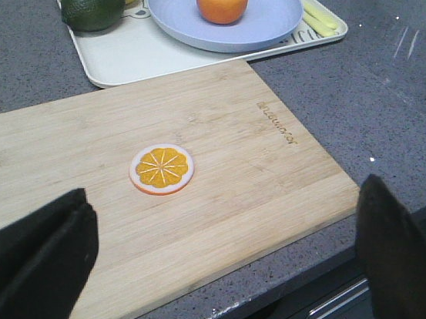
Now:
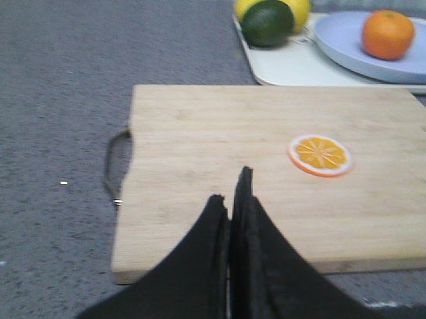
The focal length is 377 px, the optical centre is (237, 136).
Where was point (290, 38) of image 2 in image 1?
[125, 13]
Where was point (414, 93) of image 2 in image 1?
[253, 60]
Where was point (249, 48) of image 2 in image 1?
[78, 37]
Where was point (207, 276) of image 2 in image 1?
on the gripper
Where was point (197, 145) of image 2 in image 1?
[26, 195]
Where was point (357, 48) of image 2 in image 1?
[196, 14]
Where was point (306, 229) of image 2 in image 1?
[151, 263]
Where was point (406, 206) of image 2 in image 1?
[243, 202]
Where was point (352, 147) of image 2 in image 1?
[194, 148]
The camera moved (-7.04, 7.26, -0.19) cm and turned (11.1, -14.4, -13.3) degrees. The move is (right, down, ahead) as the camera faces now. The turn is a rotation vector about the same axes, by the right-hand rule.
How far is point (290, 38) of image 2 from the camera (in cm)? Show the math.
In image 1: (125, 13)
Lens distortion: small
With the camera's turn undone = (125, 13) rotated by (-11.1, 14.4, 13.3) degrees = (246, 82)
Disparity in x = 246 - 290 = -44 px
Pixels from centre = 246 - 237 = 9 px
Depth = (focal length × move right - pixels from centre × move ahead) / disparity = (377 × (-7.04) - 9 × (-0.19)) / (-44) = (-2654.08 - (-1.71)) / (-44) = -2652.37 / (-44) = 60.3 cm
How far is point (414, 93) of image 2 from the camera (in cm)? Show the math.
In image 1: (253, 60)
Lens distortion: small
With the camera's turn undone = (253, 60) rotated by (-11.1, 14.4, 13.3) degrees = (359, 149)
Disparity in y = 149 - 93 = 56 px
Pixels from centre = 149 - 136 = 13 px
Depth = (focal length × move down - pixels from centre × move ahead) / disparity = (377 × 7.26 - 13 × (-0.19)) / 56 = (2737.02 - (-2.47)) / 56 = 2739.49 / 56 = 48.9 cm
